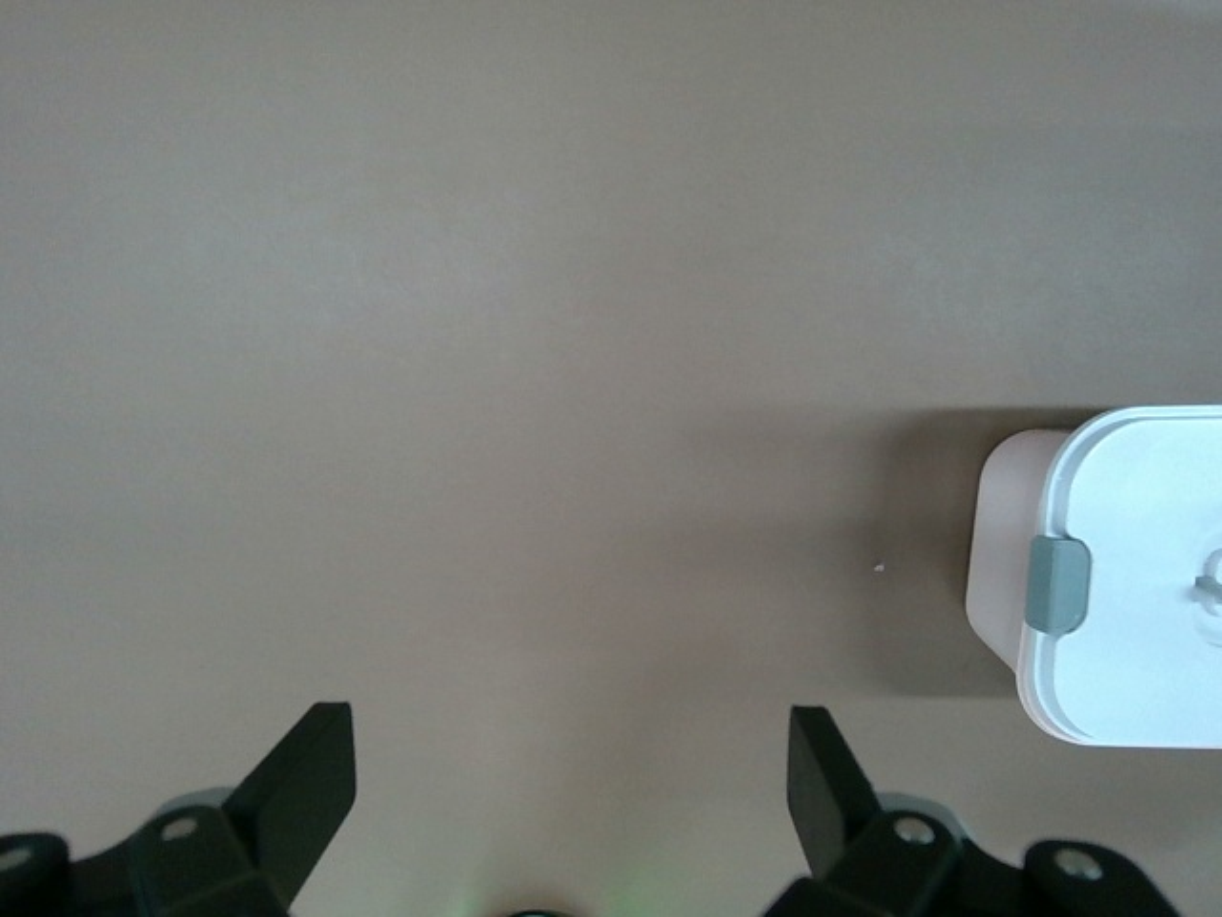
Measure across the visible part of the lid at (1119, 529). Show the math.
Actual span ≈ 23.1 cm
Edge pixels: (1119, 411), (1119, 744)
Span in the image = 744 − 411 = 333 px
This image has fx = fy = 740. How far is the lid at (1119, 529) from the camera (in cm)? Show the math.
Depth = focal length × actual span ÷ span in the image = 740 × 23.1 ÷ 333 = 51.3 cm
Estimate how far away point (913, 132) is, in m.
0.59
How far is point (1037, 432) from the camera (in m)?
0.59
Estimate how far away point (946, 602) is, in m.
0.66
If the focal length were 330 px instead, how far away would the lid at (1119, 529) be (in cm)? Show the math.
Depth = focal length × actual span ÷ span in the image = 330 × 23.1 ÷ 333 = 22.9 cm
